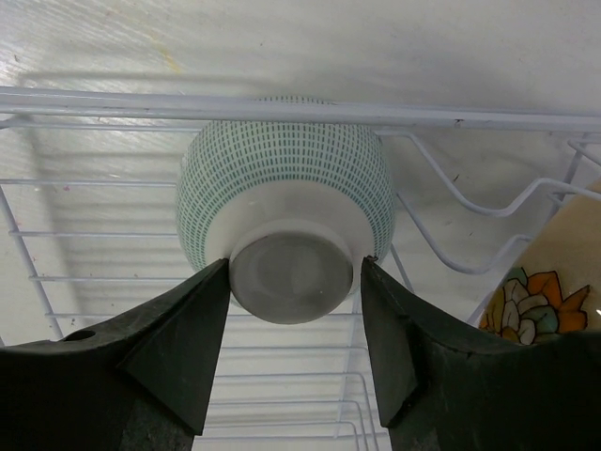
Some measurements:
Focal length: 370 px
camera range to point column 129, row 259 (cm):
23.1
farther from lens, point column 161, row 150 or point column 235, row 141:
point column 161, row 150
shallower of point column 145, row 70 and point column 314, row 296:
point column 314, row 296
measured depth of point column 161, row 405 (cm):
8.1
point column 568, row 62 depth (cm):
19.3
